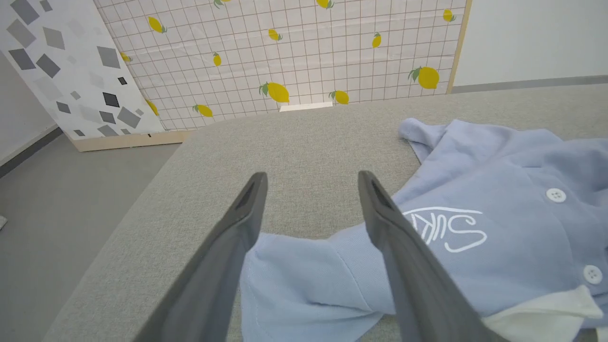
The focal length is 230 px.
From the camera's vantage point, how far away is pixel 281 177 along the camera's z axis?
29.5 centimetres

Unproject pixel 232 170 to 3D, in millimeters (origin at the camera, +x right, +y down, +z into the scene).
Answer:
(-99, 13, 324)

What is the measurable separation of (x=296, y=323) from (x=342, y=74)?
0.864m

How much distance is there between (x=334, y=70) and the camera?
2.885 feet

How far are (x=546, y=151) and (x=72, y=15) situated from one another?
130.2 cm

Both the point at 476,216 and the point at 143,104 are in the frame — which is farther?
the point at 143,104

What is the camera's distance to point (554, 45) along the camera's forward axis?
3.106 ft

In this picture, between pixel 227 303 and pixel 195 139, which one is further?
pixel 195 139

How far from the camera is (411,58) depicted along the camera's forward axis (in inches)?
33.09

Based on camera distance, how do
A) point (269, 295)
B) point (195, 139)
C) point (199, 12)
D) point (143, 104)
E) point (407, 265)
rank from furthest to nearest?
point (143, 104)
point (199, 12)
point (195, 139)
point (269, 295)
point (407, 265)

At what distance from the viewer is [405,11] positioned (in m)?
0.751

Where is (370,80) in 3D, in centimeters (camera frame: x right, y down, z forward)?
(26.1, -31.8, 89.8)

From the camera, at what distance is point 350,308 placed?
0.557ft

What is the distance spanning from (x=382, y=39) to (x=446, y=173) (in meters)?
0.741

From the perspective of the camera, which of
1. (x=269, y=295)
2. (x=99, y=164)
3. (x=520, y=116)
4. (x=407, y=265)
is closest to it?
(x=407, y=265)

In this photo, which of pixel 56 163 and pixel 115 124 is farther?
pixel 56 163

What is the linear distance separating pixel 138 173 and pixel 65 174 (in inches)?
18.06

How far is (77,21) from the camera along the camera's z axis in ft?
2.590

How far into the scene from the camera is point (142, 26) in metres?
0.801

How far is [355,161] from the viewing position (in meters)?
0.295

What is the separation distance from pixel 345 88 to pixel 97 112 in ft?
3.689

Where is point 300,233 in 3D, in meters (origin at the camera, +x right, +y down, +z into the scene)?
(-0.003, 0.071, 0.228)

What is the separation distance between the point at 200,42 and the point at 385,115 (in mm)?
771
